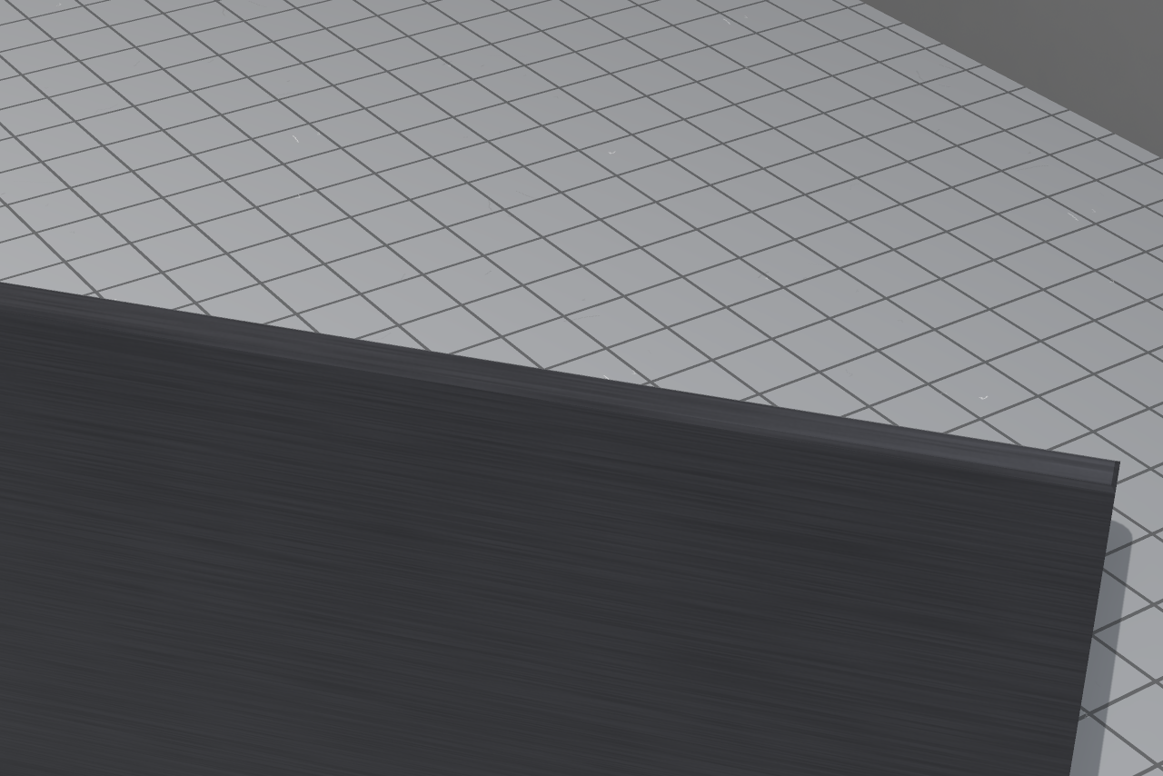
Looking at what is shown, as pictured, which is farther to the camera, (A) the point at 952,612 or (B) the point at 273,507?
(B) the point at 273,507

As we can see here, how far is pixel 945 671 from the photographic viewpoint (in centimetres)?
52.2

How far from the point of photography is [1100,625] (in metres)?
0.77

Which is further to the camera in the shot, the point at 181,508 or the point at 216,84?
the point at 216,84

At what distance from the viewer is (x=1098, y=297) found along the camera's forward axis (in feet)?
3.11

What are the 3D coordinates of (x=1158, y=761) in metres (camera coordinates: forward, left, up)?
(0.717, -0.168, -0.109)

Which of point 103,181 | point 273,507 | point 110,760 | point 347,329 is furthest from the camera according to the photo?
point 103,181

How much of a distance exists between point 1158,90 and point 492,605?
681 mm

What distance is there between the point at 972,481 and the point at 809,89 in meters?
0.65

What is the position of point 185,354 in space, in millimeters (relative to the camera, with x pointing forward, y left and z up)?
(509, 82, 7)

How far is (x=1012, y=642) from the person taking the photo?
20.03 inches

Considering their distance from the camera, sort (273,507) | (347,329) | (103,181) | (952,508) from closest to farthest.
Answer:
(952,508)
(273,507)
(347,329)
(103,181)

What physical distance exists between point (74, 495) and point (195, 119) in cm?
52.5

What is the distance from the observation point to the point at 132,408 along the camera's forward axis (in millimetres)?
528

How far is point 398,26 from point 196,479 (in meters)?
0.64

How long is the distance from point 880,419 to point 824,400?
0.02 metres

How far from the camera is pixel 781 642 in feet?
1.74

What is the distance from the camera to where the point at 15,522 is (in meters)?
0.57

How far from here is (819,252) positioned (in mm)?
973

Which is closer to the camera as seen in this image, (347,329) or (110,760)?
(110,760)

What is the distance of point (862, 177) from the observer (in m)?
1.03

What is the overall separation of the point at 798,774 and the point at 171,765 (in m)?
0.17

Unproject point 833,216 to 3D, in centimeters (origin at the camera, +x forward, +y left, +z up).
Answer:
(99.8, -10.2, 6.9)
